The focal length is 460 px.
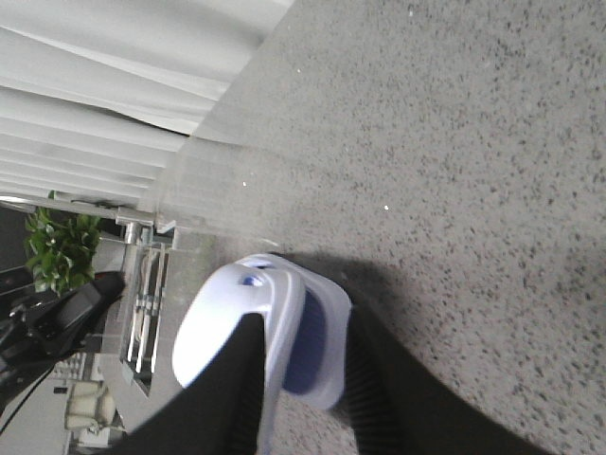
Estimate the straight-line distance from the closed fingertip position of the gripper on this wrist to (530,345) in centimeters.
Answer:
11.6

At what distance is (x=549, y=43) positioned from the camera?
207 mm

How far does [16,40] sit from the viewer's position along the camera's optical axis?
0.680 m

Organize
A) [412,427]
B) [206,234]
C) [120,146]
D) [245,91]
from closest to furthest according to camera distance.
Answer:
[412,427]
[245,91]
[206,234]
[120,146]

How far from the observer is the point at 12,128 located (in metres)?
1.044

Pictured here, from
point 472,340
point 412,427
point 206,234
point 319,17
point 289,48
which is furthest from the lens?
point 206,234

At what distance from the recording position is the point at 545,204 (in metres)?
0.194

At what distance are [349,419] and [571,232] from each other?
0.178 meters

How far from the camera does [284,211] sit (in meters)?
0.445

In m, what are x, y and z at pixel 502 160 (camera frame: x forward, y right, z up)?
(0.219, 0.092, 0.027)

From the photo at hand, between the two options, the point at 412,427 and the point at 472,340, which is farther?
the point at 472,340

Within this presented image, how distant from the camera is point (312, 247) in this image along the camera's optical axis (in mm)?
378

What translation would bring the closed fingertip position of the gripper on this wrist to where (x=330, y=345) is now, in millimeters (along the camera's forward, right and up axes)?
(162, 14, -45)

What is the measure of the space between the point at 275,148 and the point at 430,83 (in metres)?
0.249

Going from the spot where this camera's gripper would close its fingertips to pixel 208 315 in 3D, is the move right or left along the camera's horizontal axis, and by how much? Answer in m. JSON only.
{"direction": "left", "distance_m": 0.061}

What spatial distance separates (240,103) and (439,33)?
1.389 ft

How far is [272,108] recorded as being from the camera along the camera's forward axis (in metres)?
0.534

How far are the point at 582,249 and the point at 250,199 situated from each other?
0.407 metres

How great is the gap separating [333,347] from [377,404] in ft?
0.660

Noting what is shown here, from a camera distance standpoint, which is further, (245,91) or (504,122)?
(245,91)

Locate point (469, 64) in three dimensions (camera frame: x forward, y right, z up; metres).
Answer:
(0.252, 0.088, 0.082)

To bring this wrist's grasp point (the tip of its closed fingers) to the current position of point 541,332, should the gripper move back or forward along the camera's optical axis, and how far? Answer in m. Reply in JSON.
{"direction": "forward", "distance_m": 0.068}

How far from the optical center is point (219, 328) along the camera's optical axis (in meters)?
0.271

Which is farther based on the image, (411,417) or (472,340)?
(472,340)

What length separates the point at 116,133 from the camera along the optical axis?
101.9 centimetres

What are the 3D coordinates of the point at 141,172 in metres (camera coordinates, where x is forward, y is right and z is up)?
(1.331, -0.472, 0.128)

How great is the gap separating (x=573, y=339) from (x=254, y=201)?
398 millimetres
